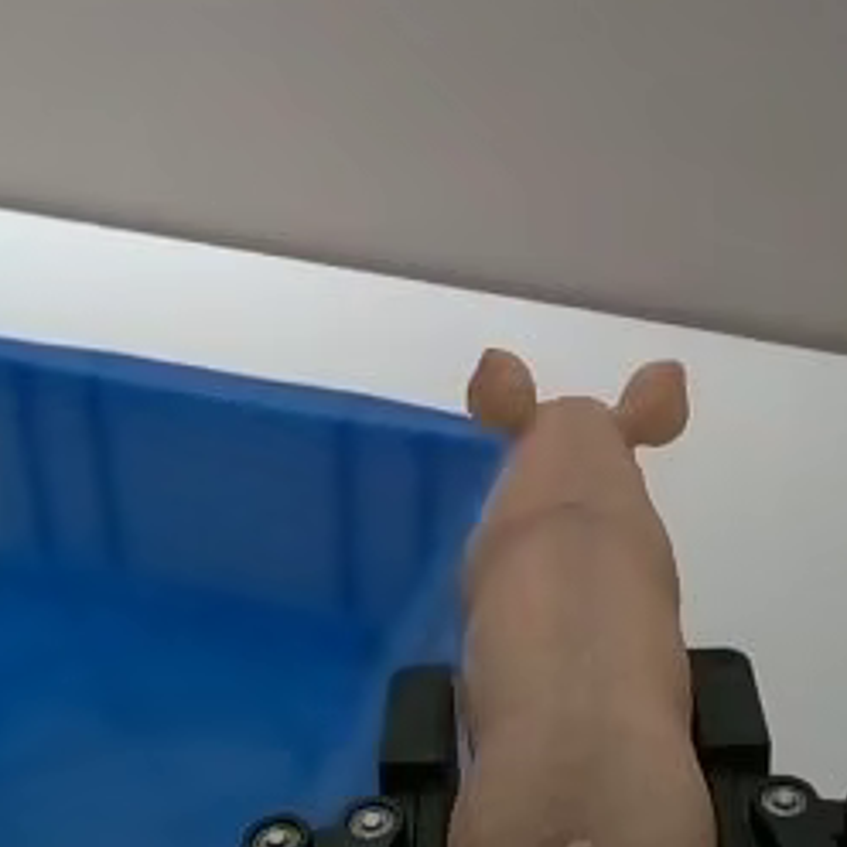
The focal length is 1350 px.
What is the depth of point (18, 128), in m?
0.623
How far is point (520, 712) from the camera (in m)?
0.145
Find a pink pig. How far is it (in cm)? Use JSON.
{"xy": [585, 845], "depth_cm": 13.3}
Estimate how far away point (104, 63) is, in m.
0.595
